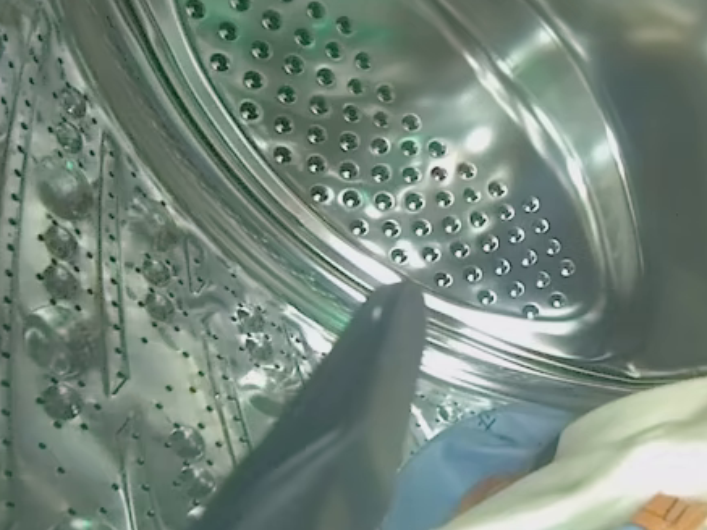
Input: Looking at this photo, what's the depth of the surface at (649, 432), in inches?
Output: It's about 8.3 inches away.
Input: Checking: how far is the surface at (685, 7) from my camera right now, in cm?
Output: I'd estimate 33.0 centimeters.
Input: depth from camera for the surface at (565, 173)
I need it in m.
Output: Estimated at 0.390 meters.
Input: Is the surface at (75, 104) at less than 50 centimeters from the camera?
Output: Yep.
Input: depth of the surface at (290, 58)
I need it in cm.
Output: The depth is 40.6 centimeters.
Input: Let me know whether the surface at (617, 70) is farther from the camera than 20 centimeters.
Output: Yep.
